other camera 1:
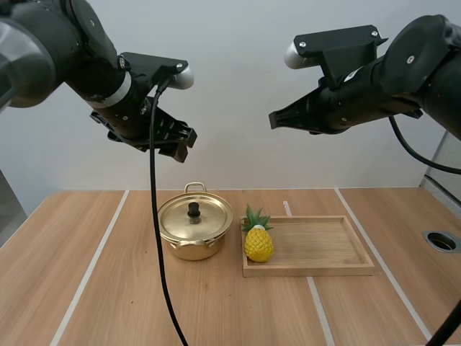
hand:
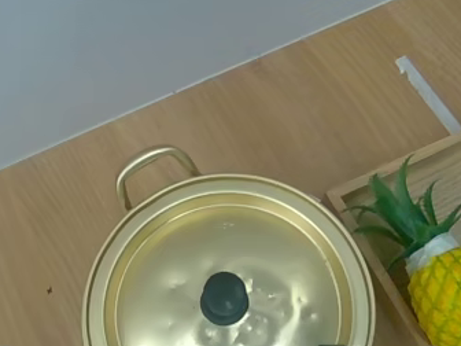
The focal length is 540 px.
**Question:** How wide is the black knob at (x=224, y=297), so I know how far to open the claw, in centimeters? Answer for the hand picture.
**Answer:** 2.6 cm

